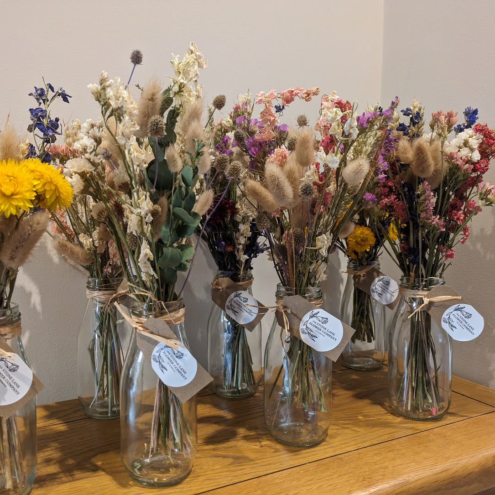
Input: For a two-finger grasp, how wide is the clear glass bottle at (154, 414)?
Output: 6.0 cm.
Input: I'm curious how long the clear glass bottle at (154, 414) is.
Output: 14.4 cm.
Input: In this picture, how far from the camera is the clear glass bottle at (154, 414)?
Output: 46.6 cm.
